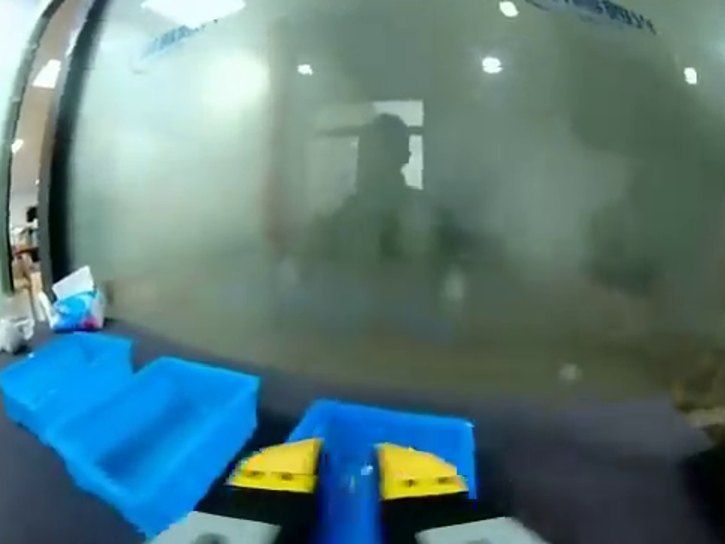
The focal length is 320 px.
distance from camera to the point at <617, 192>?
26.5 cm
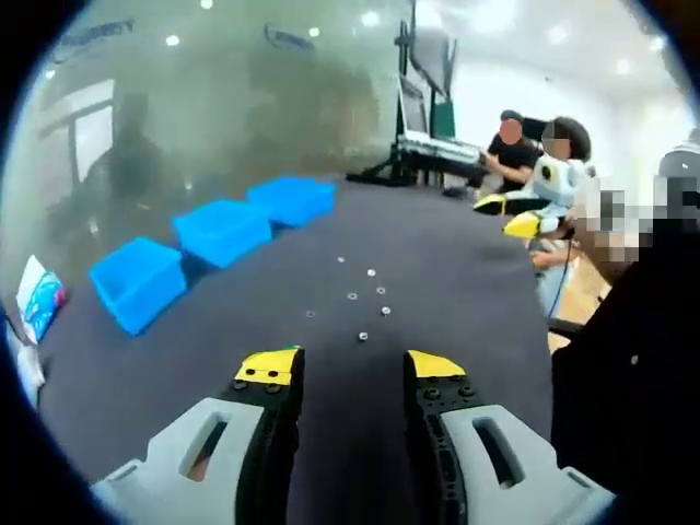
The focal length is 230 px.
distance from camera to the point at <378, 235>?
38.8 cm
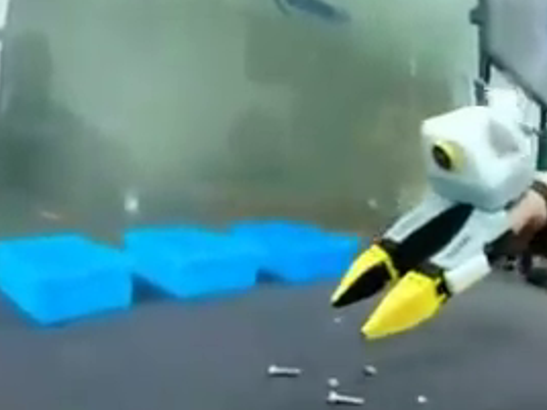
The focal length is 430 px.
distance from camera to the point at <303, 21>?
88.8 cm
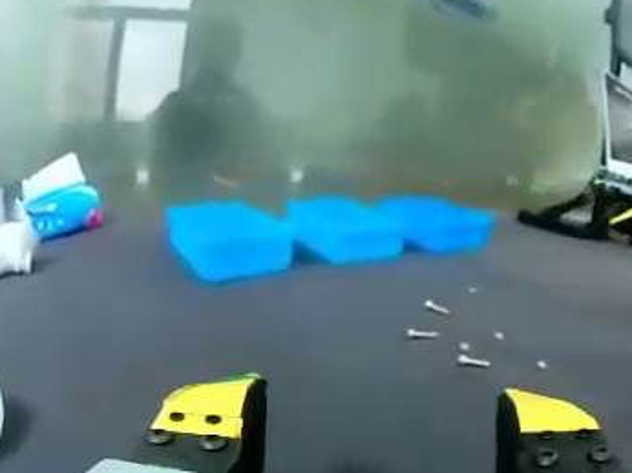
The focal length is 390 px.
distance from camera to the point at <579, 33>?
93.1 cm
